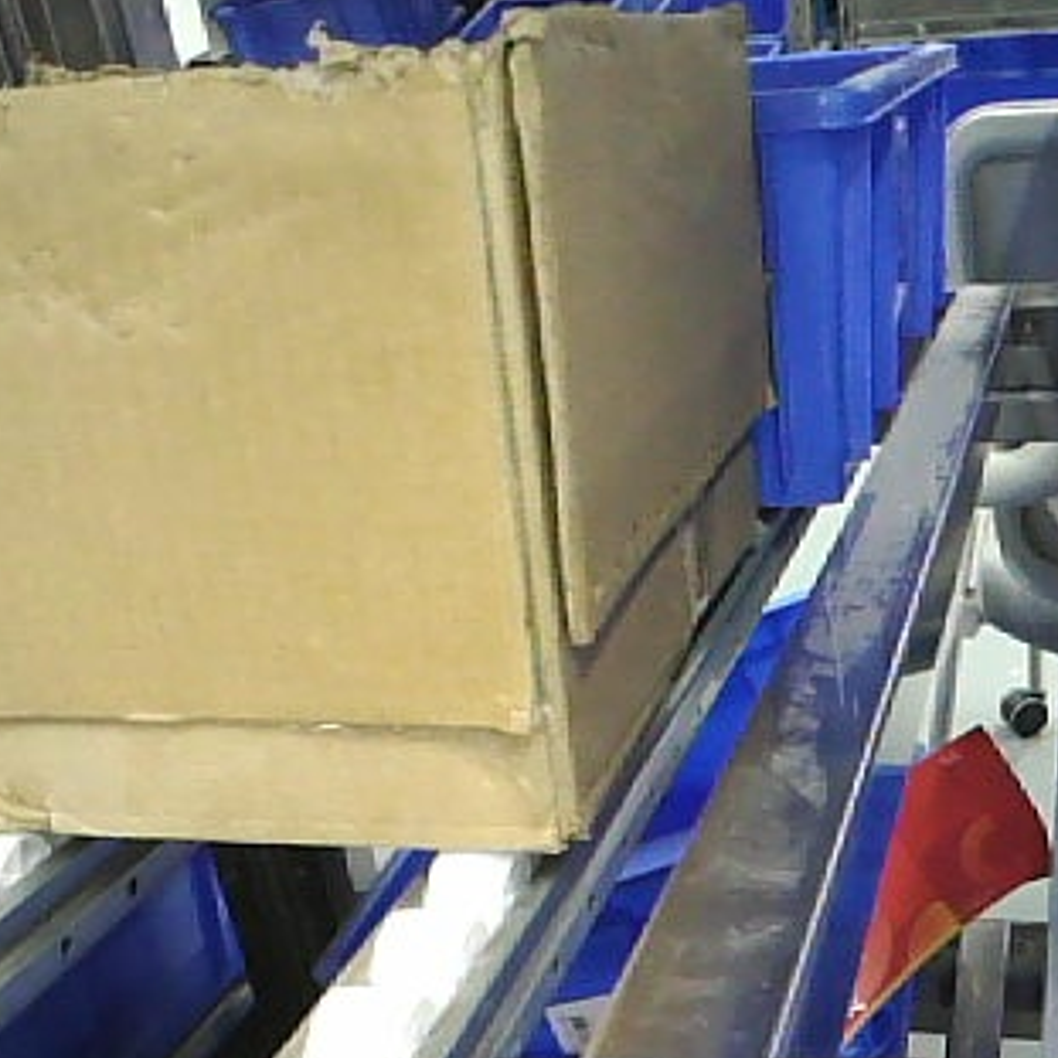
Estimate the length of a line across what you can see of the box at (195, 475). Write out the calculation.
Real size ≈ 18.9 cm
Opposite edges: (195, 73), (195, 835)
Size in the image = 835 − 73 = 762 px
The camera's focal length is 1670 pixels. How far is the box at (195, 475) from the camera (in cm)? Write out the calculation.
Distance from the camera = focal length × real size / size in the image = 1670 × 18.9 / 762 = 41.4 cm
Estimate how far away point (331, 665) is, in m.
0.408
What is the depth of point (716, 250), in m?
0.566
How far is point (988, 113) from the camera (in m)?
1.118
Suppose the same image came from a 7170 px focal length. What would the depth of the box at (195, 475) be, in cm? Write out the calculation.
Distance from the camera = focal length × real size / size in the image = 7170 × 18.9 / 762 = 177.8 cm
